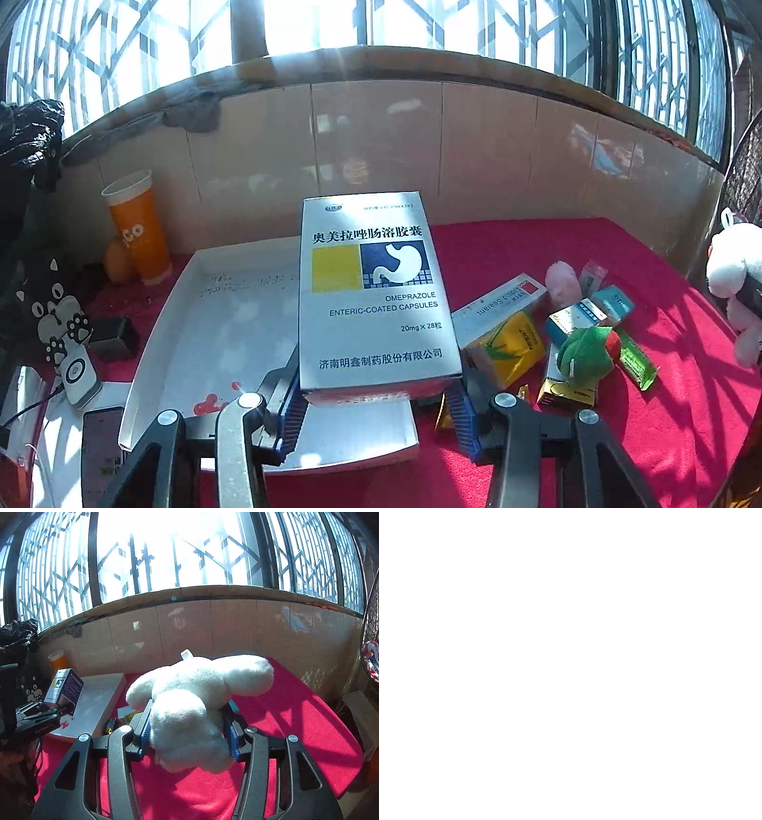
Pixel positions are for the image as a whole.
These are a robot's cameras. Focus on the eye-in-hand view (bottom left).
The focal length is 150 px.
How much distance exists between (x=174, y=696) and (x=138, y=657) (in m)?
0.51

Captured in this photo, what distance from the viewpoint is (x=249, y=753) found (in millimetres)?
63

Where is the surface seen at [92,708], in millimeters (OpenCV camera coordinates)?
(-308, 133, 387)

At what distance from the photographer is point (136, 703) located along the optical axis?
0.12 metres

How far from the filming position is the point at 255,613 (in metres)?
0.52

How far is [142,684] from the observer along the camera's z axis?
0.12m

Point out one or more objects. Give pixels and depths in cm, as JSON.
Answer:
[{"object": "red cloth", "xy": [296, 720], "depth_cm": 25.6}, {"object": "white plush toy", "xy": [197, 702], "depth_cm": 8.2}, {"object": "tray", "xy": [99, 702], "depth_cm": 41.6}]

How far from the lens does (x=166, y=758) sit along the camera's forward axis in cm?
7.6

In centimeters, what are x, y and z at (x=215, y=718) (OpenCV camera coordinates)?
(1.9, 3.5, 9.6)

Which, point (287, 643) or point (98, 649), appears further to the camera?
point (287, 643)

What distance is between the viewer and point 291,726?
24.8cm

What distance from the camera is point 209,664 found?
0.11 metres

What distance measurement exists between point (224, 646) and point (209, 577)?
1.247 feet

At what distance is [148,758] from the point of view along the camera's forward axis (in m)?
0.24

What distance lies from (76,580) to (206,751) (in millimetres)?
954

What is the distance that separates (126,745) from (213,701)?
63 mm

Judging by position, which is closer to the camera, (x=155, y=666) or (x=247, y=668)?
(x=247, y=668)

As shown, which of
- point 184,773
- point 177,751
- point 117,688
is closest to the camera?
point 177,751
